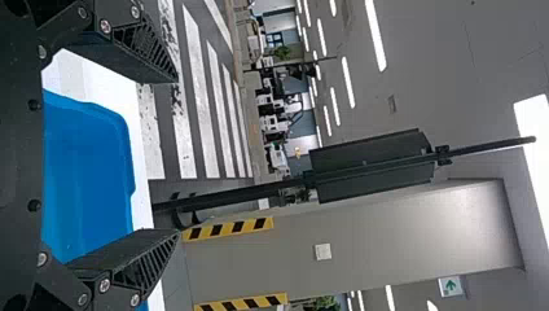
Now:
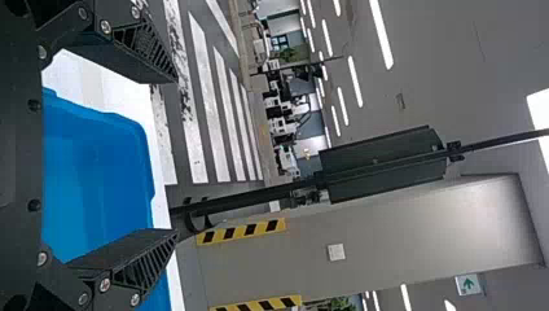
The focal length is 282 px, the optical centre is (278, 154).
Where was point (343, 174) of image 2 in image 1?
[333, 174]
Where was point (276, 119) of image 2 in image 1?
[268, 117]
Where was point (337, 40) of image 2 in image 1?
[331, 40]
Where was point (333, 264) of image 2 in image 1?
[319, 264]
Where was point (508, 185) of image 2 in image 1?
[492, 190]
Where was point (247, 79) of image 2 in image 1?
[241, 75]
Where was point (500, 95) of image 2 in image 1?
[488, 101]
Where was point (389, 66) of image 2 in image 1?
[381, 68]
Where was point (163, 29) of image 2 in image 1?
[157, 22]
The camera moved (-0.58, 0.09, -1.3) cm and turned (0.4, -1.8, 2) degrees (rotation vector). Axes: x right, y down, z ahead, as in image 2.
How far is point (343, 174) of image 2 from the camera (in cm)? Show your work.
Match in image 1: (333, 174)
Lens distortion: small
With the camera's turn undone = (333, 174) rotated by (-0.4, 1.8, -2) degrees = (343, 174)
Shift in x = 343 - 343 = 0 px, too small to triangulate
Estimated depth ~ 163.4 cm
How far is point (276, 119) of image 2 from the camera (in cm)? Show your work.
Match in image 1: (268, 117)
Lens distortion: small
With the camera's turn undone = (268, 117) rotated by (-0.4, 1.8, -2) degrees = (276, 119)
Shift in x = 276 - 276 = 0 px, too small to triangulate
Estimated depth ~ 789.7 cm
